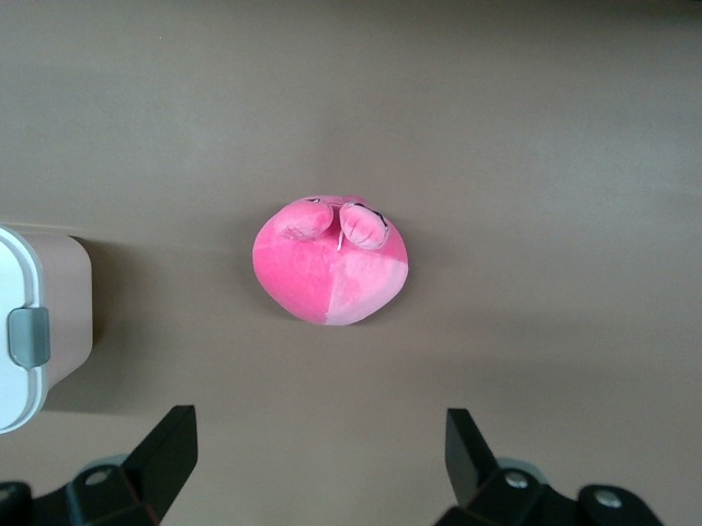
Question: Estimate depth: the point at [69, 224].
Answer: approx. 0.588 m

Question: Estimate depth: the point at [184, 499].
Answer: approx. 0.647 m

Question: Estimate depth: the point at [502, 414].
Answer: approx. 0.624 m

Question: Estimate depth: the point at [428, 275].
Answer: approx. 0.596 m

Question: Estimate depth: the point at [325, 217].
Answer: approx. 0.410 m

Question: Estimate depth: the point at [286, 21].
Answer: approx. 0.549 m

